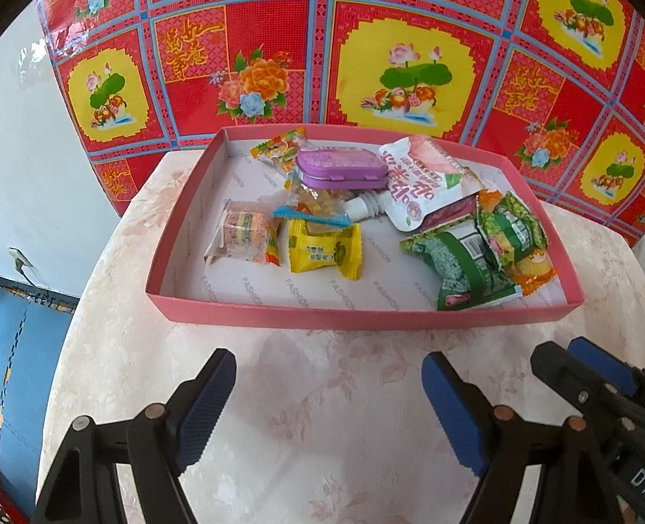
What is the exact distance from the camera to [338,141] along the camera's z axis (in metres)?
0.237

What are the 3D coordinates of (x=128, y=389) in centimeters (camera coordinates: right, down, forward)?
(-10.9, 6.9, 11.9)

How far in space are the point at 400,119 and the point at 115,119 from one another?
28.8cm

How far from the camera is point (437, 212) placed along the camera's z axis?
17.1 cm

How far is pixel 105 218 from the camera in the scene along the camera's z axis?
1.176 ft

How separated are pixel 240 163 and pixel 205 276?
0.117 meters

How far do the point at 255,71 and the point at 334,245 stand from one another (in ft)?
0.541

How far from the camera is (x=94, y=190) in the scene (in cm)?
30.6

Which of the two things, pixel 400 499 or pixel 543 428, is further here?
pixel 400 499

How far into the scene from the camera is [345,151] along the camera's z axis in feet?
0.589

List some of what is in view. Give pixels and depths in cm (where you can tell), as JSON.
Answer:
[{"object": "clear-wrapped biscuit", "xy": [243, 236]}, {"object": "yellow candy pack", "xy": [324, 252], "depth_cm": 15.9}, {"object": "purple tin", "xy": [341, 169], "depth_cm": 16.4}, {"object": "white-pink spouted pouch", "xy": [412, 183], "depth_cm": 18.2}, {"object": "pink tray", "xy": [357, 317], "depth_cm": 13.3}]

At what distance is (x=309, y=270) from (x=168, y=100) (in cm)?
21.2

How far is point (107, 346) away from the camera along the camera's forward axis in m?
0.130

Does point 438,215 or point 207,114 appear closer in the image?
point 438,215

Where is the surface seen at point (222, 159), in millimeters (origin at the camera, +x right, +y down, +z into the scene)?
(-88, -92, 229)

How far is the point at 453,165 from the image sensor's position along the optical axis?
179mm

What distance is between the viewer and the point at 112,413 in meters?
0.108
